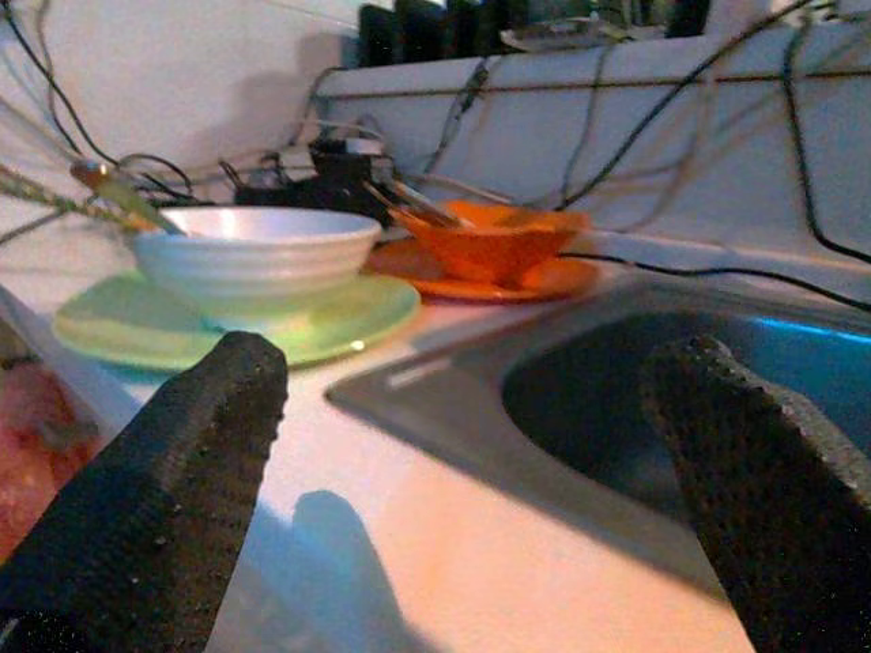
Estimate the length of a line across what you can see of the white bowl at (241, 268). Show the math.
Physical size ≈ 12.1 cm
Edges: (139, 268), (359, 268)
Size in pixels = 359 − 139 = 220 px
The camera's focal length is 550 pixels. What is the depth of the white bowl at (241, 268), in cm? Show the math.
Distance from the camera = focal length × physical size ÷ size in pixels = 550 × 12.1 ÷ 220 = 30.2 cm
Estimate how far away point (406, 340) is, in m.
0.350
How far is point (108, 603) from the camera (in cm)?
5.2
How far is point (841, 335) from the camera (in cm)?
43.5
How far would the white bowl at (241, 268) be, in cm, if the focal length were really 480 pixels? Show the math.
Distance from the camera = focal length × physical size ÷ size in pixels = 480 × 12.1 ÷ 220 = 26.4 cm
